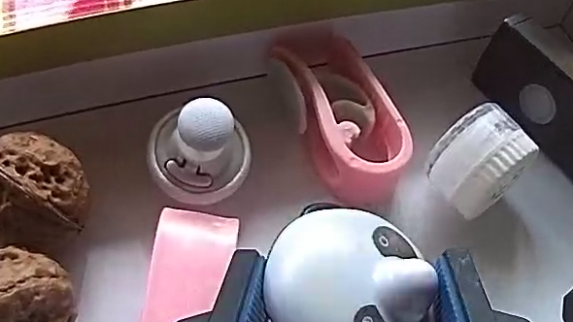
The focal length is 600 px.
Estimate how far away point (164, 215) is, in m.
0.126
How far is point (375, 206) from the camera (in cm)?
15.8
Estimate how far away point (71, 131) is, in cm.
15.4
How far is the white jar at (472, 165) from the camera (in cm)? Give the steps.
True size ~ 2.7 cm
Edges: (438, 199), (515, 123)
Size in the image = sqrt((515 - 438)**2 + (199 - 123)**2) = 108 px
Distance = focal length * true size / size in the image = 600 * 2.7 / 108 = 15.0 cm
